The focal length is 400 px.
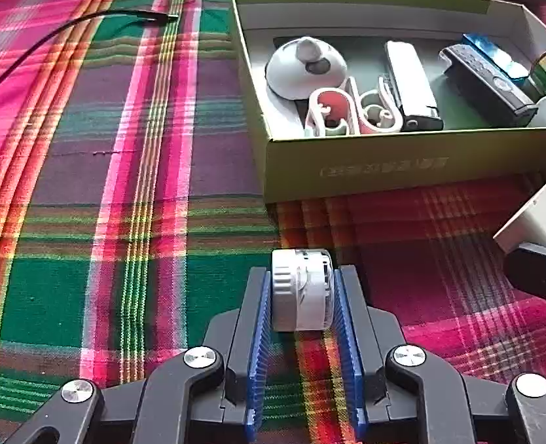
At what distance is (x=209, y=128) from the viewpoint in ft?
0.64

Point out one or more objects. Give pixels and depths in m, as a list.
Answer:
- white-and-black lighter-shaped bar (412, 86): 0.208 m
- black remote (486, 83): 0.199 m

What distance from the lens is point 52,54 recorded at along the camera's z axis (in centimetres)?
22.7

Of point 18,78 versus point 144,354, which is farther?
point 18,78

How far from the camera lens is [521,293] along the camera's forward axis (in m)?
0.15

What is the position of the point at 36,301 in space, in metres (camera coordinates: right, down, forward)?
(-0.092, 0.033, 0.137)

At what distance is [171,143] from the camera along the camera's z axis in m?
0.19

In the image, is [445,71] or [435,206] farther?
[445,71]

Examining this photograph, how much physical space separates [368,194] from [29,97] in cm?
20.1

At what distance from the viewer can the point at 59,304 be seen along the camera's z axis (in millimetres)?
138

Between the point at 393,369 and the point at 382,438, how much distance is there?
0.01 metres

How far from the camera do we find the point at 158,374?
0.258ft

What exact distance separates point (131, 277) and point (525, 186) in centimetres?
19.7

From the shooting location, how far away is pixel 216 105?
20.5 cm

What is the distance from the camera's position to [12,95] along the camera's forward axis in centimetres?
20.3

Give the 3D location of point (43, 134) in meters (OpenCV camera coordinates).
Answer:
(-0.122, -0.043, 0.186)

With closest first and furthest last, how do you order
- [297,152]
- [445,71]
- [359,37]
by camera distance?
[297,152]
[445,71]
[359,37]

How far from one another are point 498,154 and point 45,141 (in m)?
0.23
